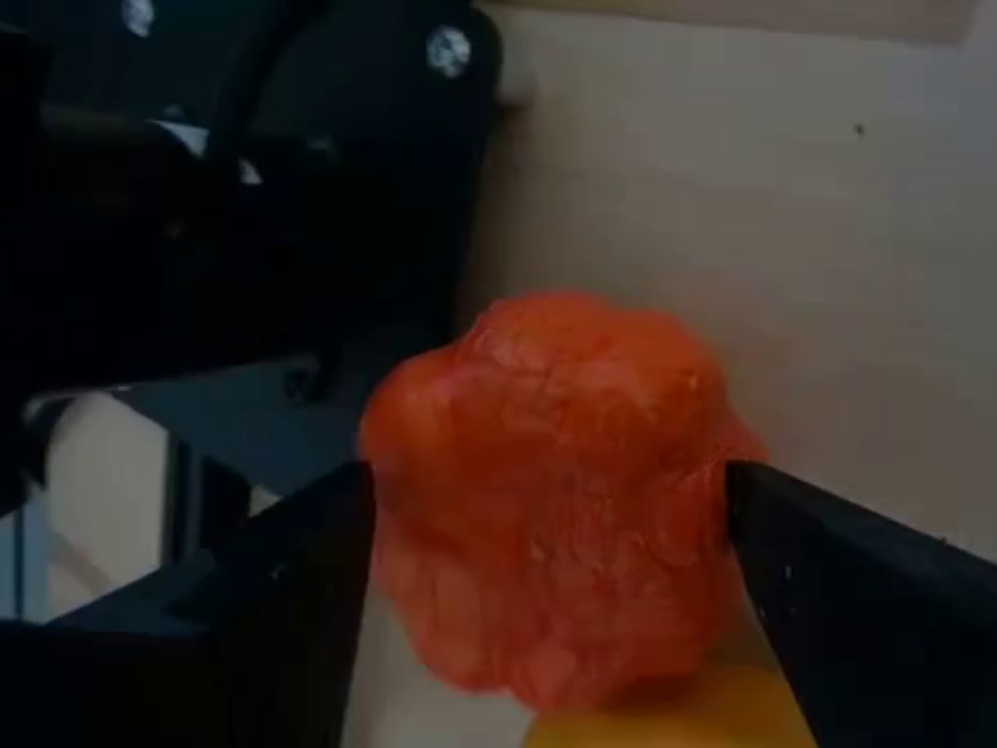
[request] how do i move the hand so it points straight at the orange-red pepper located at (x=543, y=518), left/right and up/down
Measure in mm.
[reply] That's 3 mm left and 4 mm down.
